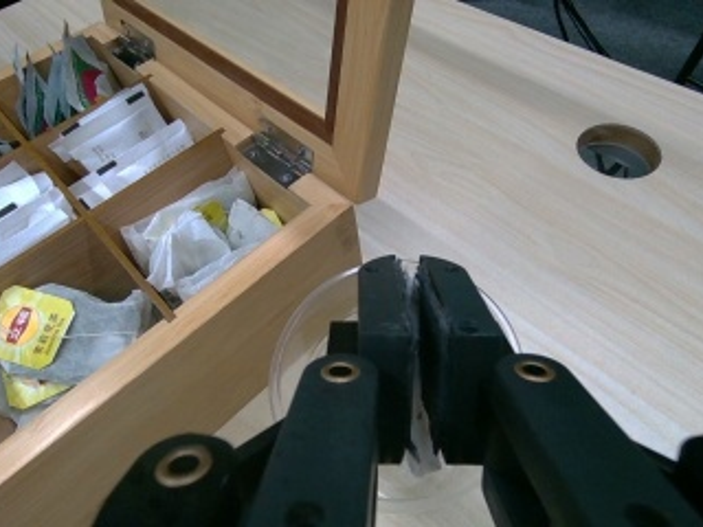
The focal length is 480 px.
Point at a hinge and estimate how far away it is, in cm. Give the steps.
Position in the image: (280, 157)
Edge pixels: (268, 172), (293, 138)
Span in the image = sqrt((293 - 268)^2 + (172 - 138)^2) = 42 px
Actual span ≈ 1.8 cm
Depth = focal length * actual span / span in the image = 480 * 1.8 / 42 = 20.6 cm
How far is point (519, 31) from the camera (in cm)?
38.3
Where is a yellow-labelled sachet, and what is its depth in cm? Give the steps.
Position in the image: (23, 334)
Edge pixels: (14, 361), (37, 292)
Span in the image = sqrt((37 - 14)^2 + (361 - 292)^2) = 73 px
Actual span ≈ 2.7 cm
Depth = focal length * actual span / span in the image = 480 * 2.7 / 73 = 17.8 cm
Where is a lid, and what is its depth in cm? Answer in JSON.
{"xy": [293, 62], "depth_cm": 38.1}
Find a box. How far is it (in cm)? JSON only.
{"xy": [187, 376], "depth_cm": 18.0}
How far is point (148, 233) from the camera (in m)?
0.209
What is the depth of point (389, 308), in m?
0.090
